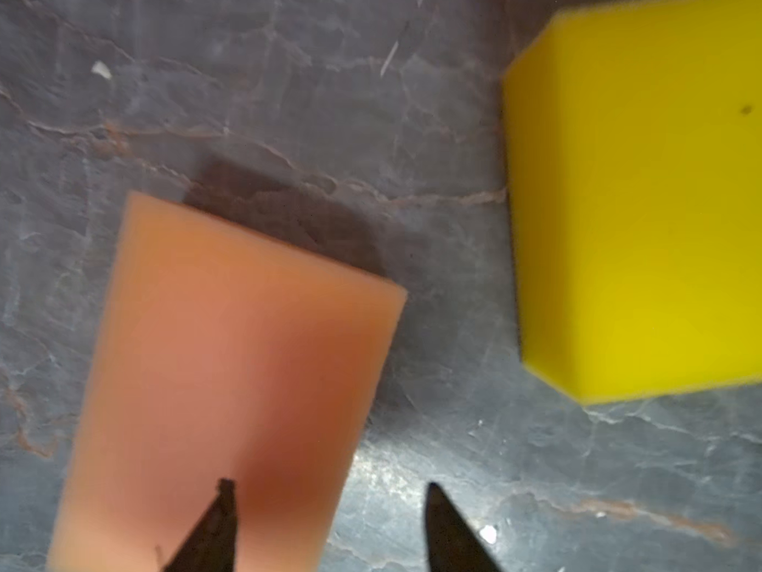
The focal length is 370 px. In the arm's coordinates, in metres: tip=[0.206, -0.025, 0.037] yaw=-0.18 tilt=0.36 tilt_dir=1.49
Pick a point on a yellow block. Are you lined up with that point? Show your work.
Yellow block: pixel (686, 185)
Spot straight below the gripper: (327, 509)
Offset right in the image ≈ 0.081 m
Offset up in the image ≈ 0.074 m
Image right, in the arm's axes = (cos(yaw), sin(yaw)) = (cos(-0.18), sin(-0.18)) = (0.984, -0.179)
Image up, in the arm's axes = (-sin(yaw), cos(yaw)) = (0.179, 0.984)
Move = offset right · image right + offset up · image up = 0.081 · (0.984, -0.179) + 0.074 · (0.179, 0.984) = (0.093, 0.058) m
New position = tip + move = (0.206, -0.025) + (0.093, 0.058) = (0.299, 0.033) m
Length of the move = √(0.093² + 0.058²) = 0.110 m
Lined up (within 0.02 m)? 0.110 ≥ 0.02, so no
